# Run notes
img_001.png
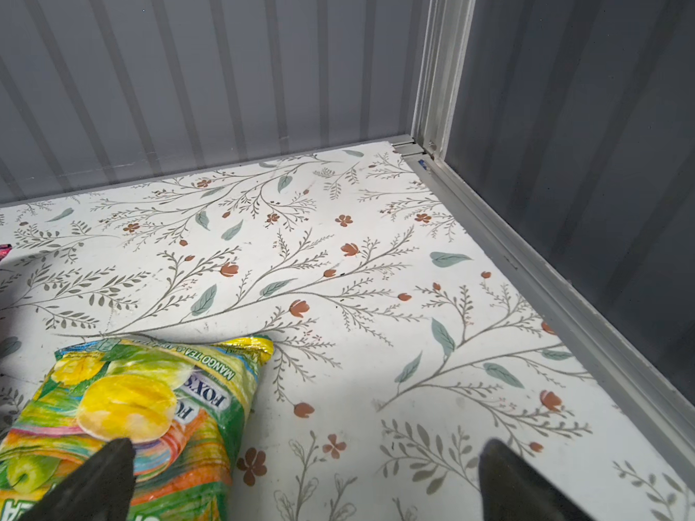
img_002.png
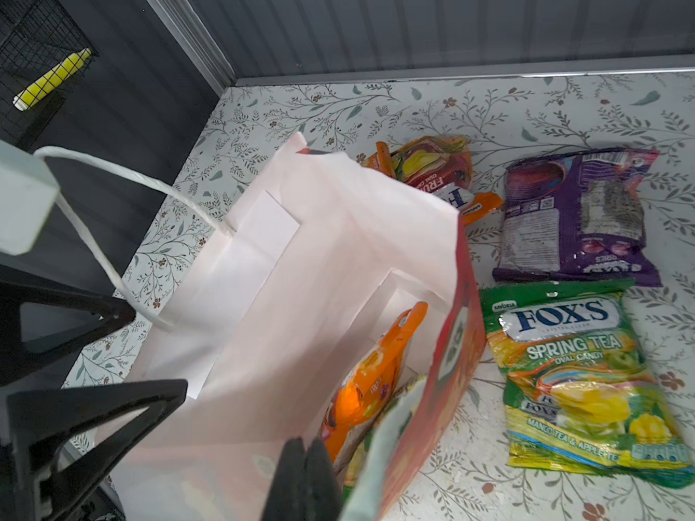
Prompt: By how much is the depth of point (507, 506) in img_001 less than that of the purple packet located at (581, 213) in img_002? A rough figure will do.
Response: 29 cm

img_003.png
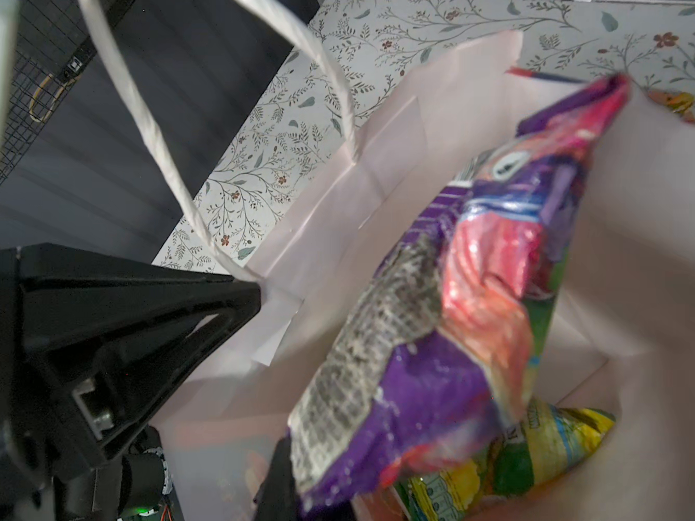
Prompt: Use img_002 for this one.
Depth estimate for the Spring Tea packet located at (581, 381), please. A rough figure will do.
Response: ~33 cm

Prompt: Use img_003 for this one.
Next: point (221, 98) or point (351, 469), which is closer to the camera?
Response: point (351, 469)

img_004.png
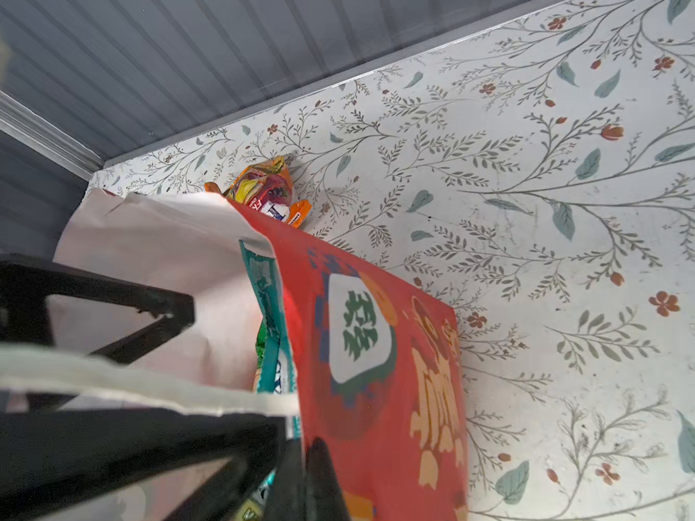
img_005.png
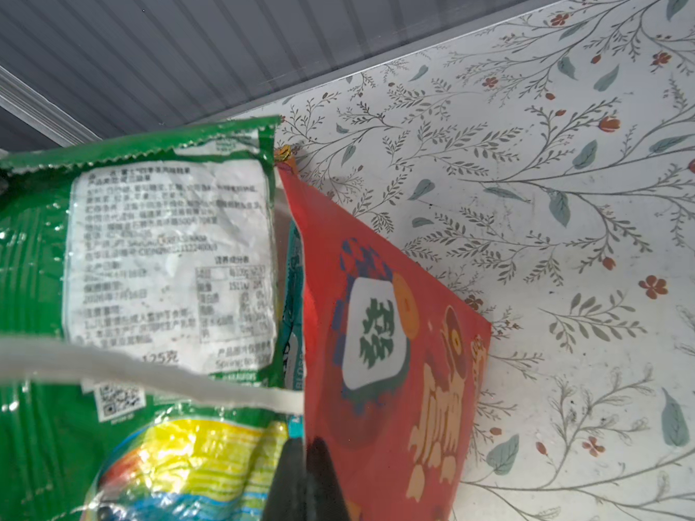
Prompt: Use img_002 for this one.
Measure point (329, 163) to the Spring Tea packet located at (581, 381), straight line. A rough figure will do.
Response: ~28 cm

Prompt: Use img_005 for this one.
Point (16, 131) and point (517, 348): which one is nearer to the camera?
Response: point (517, 348)

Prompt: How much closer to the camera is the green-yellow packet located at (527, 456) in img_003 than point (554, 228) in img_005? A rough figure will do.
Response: 12 cm

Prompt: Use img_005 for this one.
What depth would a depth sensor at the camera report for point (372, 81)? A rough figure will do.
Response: ~50 cm

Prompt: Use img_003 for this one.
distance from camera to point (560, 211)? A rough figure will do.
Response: ~7 cm

